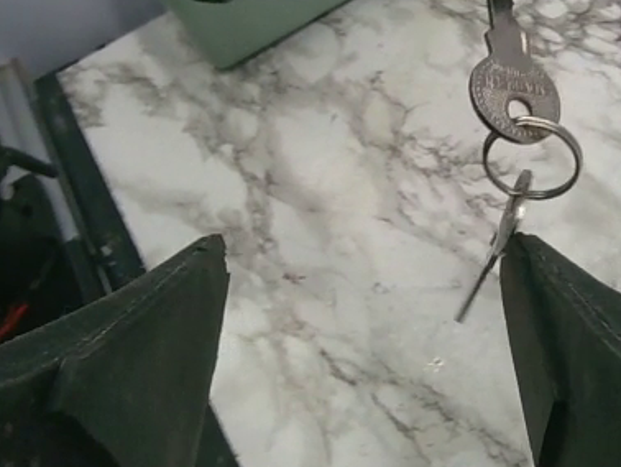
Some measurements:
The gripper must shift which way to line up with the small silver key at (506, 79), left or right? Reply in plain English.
From what I can see, right.
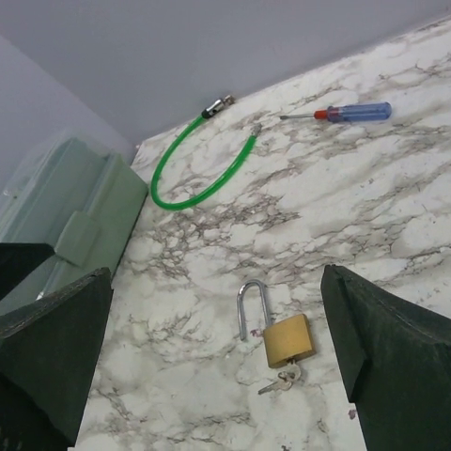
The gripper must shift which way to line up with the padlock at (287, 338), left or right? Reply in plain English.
From what I can see, right.
